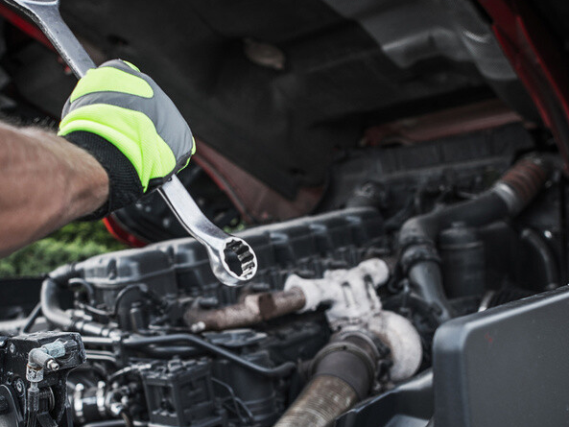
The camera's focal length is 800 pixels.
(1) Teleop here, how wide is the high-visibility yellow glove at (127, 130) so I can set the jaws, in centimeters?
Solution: 11.0 cm
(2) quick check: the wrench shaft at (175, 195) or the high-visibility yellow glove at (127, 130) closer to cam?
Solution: the high-visibility yellow glove
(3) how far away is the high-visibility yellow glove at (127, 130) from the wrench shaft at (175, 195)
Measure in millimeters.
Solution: 131 mm
